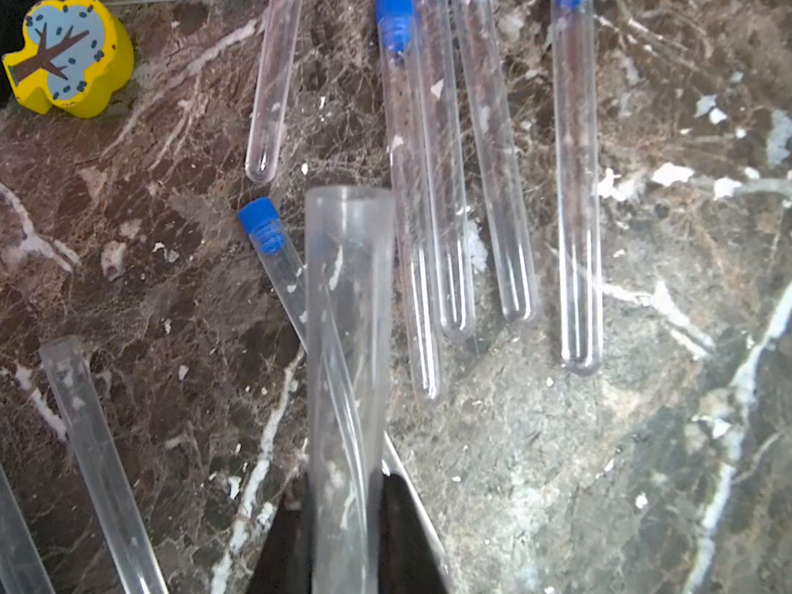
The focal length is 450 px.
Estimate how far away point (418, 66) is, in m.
0.20
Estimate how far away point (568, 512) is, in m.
0.18
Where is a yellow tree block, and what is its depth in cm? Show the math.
Location: (74, 62)
Endpoints: (27, 107), (108, 11)
Apparent span = √((108 − 27)² + (107 − 11)²) = 126 px
Physical span ≈ 5.6 cm
Depth = focal length × physical span / apparent span = 450 × 5.6 / 126 = 20.0 cm
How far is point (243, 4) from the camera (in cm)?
21.0
